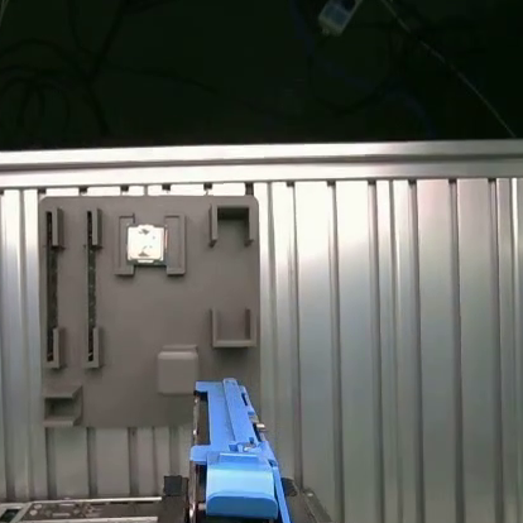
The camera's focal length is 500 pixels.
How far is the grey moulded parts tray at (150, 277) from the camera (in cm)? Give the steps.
Actual size ≈ 21.7 cm
Opposite edges: (149, 196), (149, 426)
Size in pixels = 426 - 196 = 230 px
Distance from the camera = focal length * actual size / size in pixels = 500 * 21.7 / 230 = 47.2 cm
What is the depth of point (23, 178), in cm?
47.6
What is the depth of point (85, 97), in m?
1.31
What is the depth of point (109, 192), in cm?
47.7
